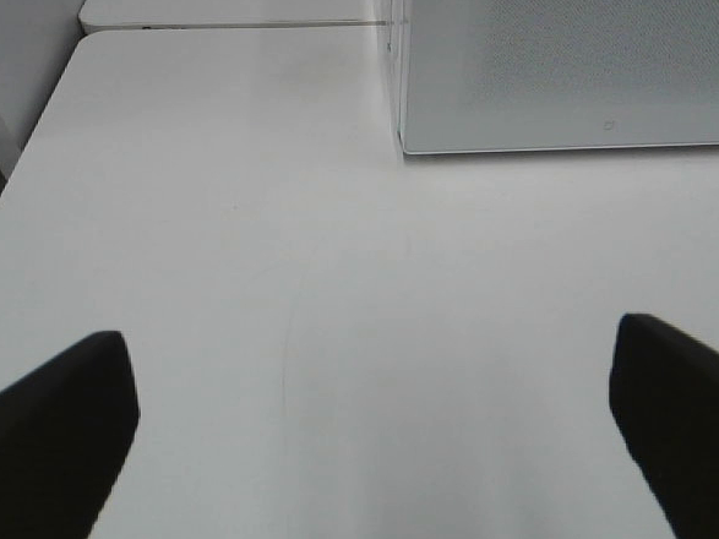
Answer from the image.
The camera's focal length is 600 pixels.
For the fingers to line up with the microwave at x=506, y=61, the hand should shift 10.5 centimetres to the right.
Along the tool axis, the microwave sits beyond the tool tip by 37.6 centimetres.
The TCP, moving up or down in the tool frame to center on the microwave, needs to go 3.7 centimetres up.
